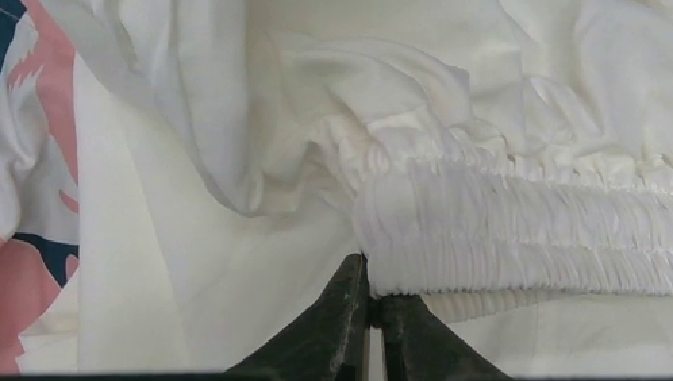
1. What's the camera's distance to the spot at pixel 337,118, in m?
around 0.154m
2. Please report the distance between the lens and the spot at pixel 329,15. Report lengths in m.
around 0.160m
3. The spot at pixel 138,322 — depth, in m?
around 0.200m
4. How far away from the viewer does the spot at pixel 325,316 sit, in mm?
around 102mm
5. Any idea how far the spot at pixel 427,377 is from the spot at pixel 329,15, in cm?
around 11.3cm
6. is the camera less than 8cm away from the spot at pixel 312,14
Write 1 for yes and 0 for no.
0
